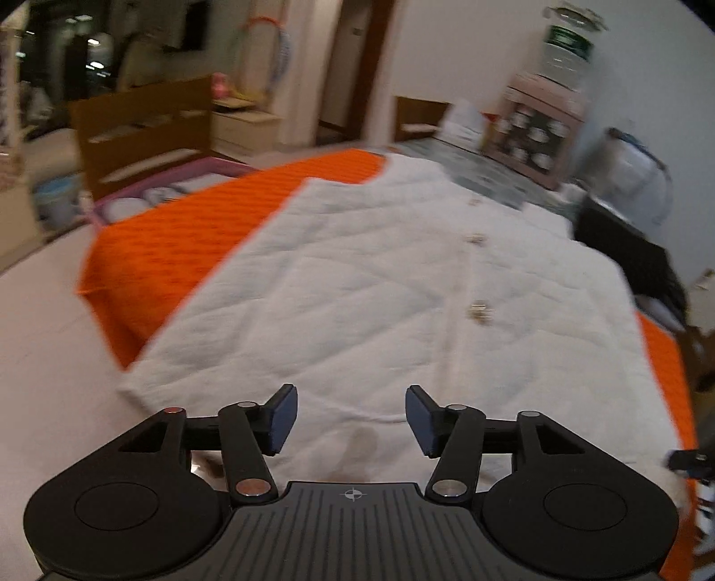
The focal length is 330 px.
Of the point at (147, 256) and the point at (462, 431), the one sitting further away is the point at (147, 256).
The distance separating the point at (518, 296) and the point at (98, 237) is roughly 50.6 centimetres.
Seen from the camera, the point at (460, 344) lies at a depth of 27.4 centimetres.
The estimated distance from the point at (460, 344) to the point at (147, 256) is 32.1 centimetres.
